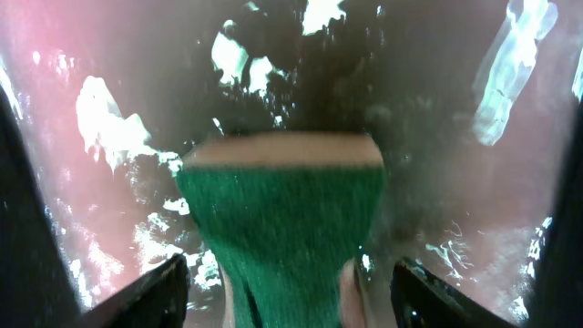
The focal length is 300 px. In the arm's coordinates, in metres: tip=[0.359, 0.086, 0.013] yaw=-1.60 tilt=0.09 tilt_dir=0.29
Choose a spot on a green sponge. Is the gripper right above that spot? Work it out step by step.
Green sponge: at (282, 227)
Where the gripper would land: (288, 271)
Gap right in the picture ≈ -0.002 m
Gap up in the picture ≈ 0.021 m
Picture right, in the arm's axes = (cos(yaw), sin(yaw)) = (cos(-1.60), sin(-1.60)) = (-0.029, -1.000)
Picture up, in the arm's axes = (-sin(yaw), cos(yaw)) = (1.000, -0.029)
Move = gap right × picture right + gap up × picture up = -0.002 × (-0.029, -1.000) + 0.021 × (1.000, -0.029) = (0.021, 0.001) m
Goal = tip + move = (0.359, 0.086) + (0.021, 0.001) = (0.380, 0.087) m
Distance to move = √(0.021² + 0.001²) = 0.021 m
Lined up (within 0.02 m)? 0.021 ≥ 0.02, so no
